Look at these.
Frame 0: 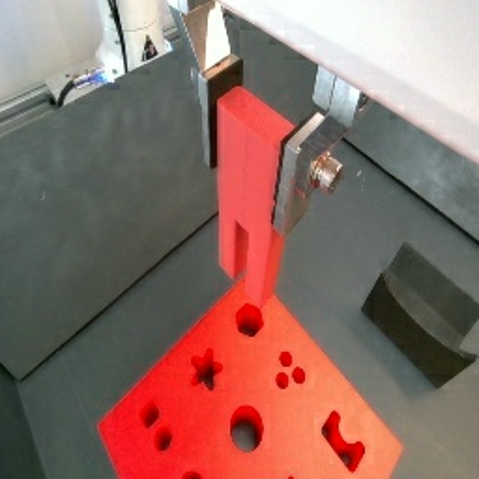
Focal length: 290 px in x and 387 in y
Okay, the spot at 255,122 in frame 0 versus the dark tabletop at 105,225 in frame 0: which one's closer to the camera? The spot at 255,122 in frame 0, it seems.
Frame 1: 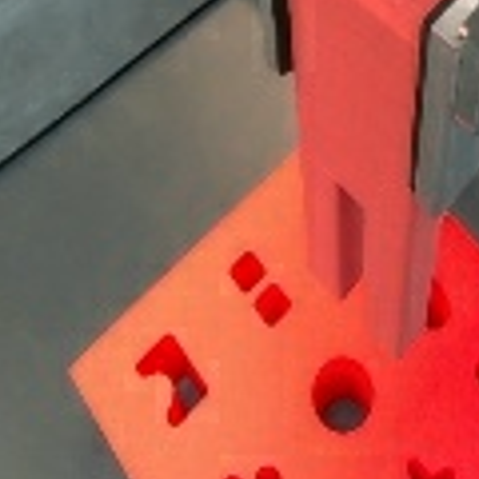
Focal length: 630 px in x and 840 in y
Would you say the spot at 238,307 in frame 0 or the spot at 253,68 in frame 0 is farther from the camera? The spot at 253,68 in frame 0 is farther.
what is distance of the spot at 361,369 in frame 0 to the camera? 39.1 centimetres from the camera.
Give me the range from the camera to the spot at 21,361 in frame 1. Close to 45.5 centimetres.
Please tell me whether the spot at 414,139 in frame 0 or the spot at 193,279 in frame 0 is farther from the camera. It would be the spot at 414,139 in frame 0.
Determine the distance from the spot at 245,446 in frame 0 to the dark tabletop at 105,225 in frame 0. About 28.6 centimetres apart.
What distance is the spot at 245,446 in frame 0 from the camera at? About 33.7 centimetres from the camera.
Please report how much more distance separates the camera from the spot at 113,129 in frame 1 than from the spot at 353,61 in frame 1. My estimate is 40.0 centimetres.
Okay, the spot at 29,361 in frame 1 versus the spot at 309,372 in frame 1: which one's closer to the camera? The spot at 309,372 in frame 1 is the nearer one.
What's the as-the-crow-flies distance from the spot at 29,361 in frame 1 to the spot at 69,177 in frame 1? Straight line: 11.8 centimetres.
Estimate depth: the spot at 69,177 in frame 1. 51.7 centimetres or so.
